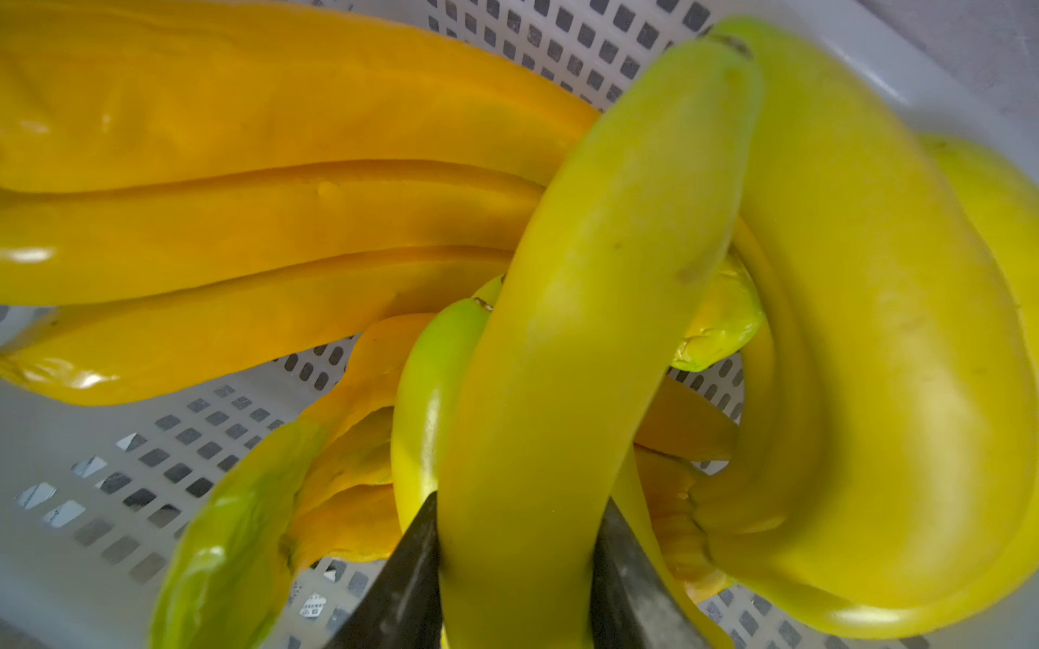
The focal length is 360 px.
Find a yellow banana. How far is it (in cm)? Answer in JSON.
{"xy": [113, 352], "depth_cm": 9.4}
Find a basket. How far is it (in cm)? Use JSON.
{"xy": [110, 476], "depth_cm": 13.0}
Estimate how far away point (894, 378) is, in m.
0.08
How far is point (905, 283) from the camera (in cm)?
7.6
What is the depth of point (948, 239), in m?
0.07
